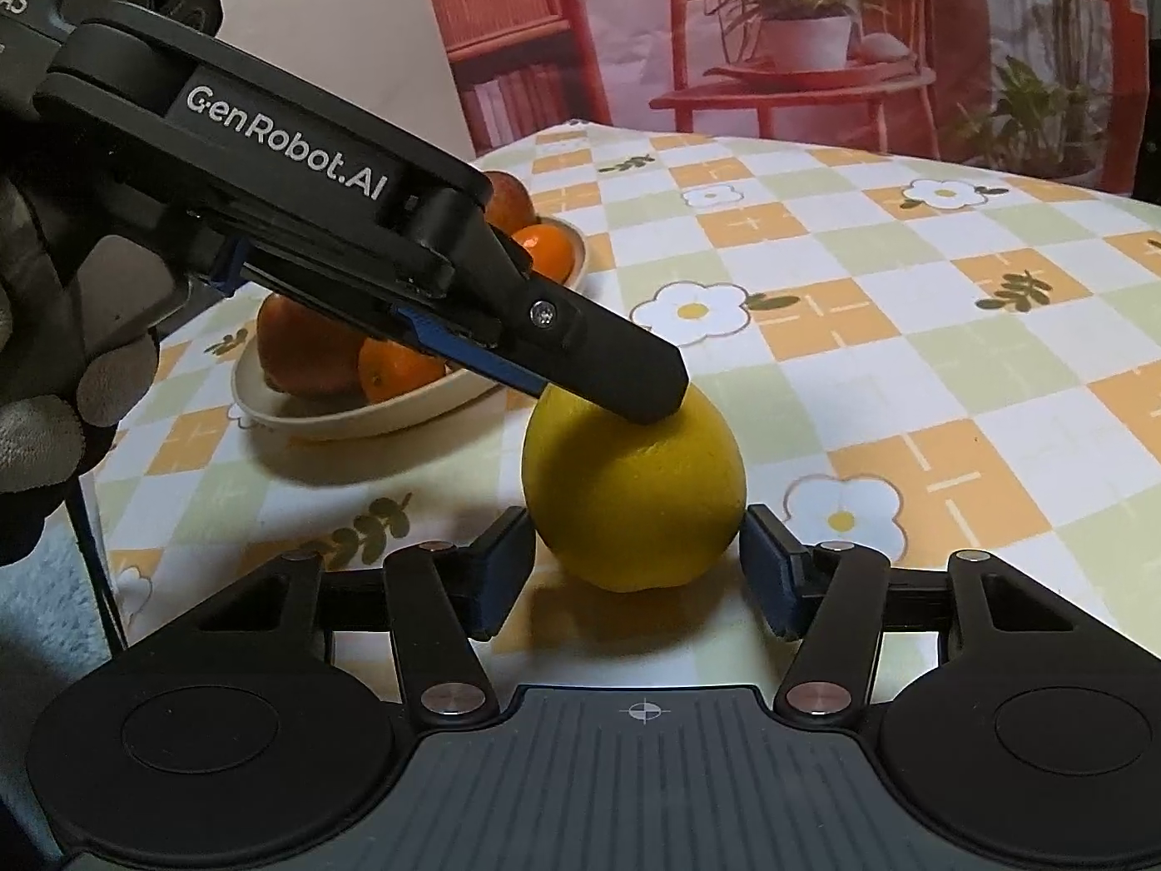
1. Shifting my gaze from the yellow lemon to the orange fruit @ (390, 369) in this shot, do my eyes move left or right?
left
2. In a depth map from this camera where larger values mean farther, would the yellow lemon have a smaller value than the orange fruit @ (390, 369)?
yes
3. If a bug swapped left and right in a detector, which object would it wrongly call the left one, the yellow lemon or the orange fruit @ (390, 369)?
the yellow lemon
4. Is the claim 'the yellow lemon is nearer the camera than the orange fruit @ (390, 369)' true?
yes
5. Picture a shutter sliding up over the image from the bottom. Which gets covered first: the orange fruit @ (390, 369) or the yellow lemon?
the yellow lemon
